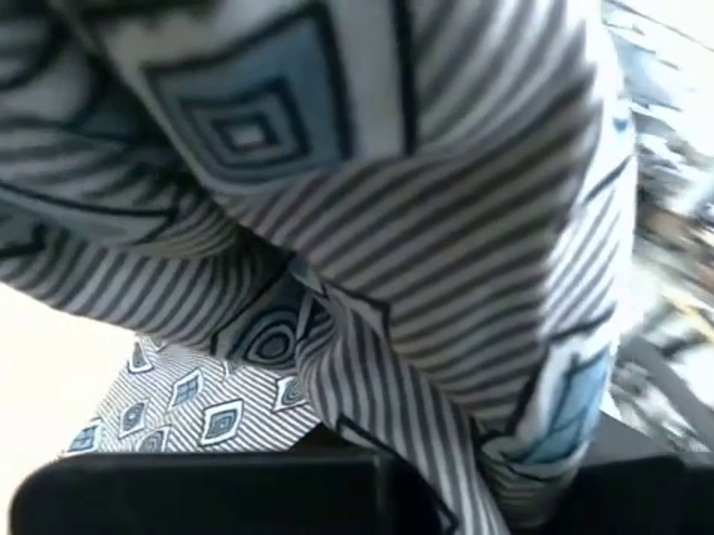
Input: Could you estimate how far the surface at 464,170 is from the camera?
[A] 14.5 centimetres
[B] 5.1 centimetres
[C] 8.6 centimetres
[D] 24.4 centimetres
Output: B
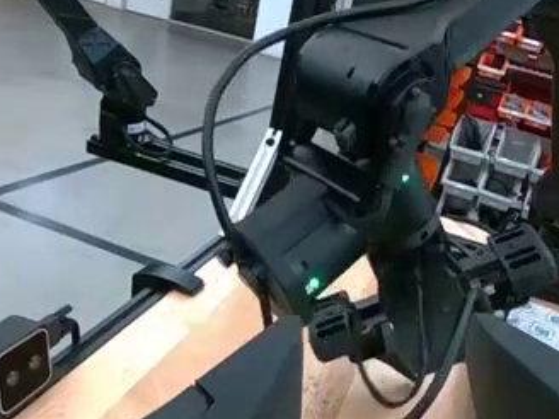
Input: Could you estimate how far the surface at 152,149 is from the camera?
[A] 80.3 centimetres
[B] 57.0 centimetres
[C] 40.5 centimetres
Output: A
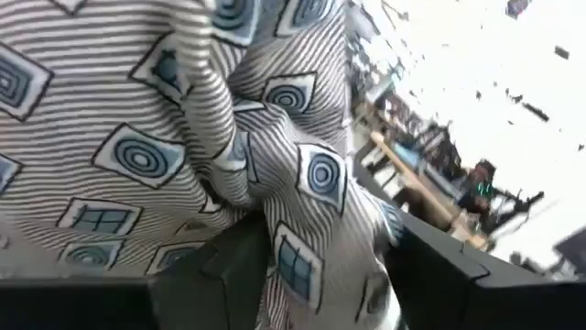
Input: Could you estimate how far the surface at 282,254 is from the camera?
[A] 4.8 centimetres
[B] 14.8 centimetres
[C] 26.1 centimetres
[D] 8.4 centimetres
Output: D
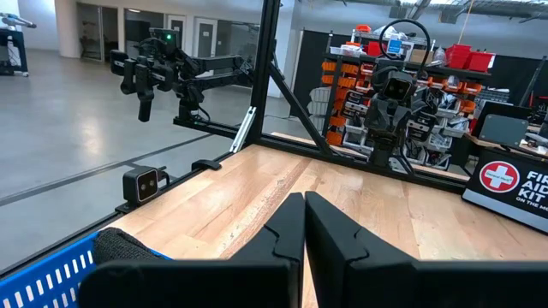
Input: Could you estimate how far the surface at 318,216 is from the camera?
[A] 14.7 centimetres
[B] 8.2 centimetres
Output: B
